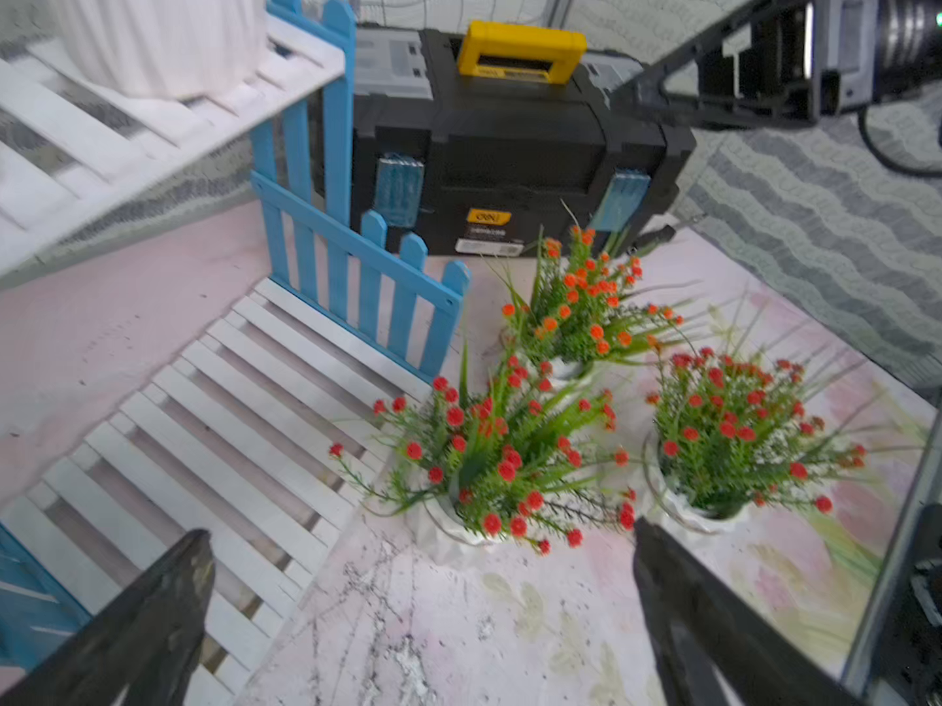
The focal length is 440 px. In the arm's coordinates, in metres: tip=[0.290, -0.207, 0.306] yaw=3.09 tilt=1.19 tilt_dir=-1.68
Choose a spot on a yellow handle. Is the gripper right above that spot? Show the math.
Yellow handle: at (500, 42)
Spot straight below the gripper: (375, 662)
Error right in the image ~ 0.082 m
Error up in the image ~ 0.433 m
Image right, in the arm's axes = (cos(yaw), sin(yaw)) = (cos(3.09), sin(3.09)) = (-0.999, 0.052)
Image up, in the arm's axes = (-sin(yaw), cos(yaw)) = (-0.052, -0.999)
Move = error right * image right + error up * image up = 0.082 * (-0.999, 0.052) + 0.433 * (-0.052, -0.999) = (-0.104, -0.428) m
New position = tip + move = (0.290, -0.207) + (-0.104, -0.428) = (0.186, -0.635) m
Distance to move = sqrt((-0.104)**2 + (-0.428)**2) = 0.440 m
Lined up (within 0.02 m)? 0.440 >= 0.02, so no
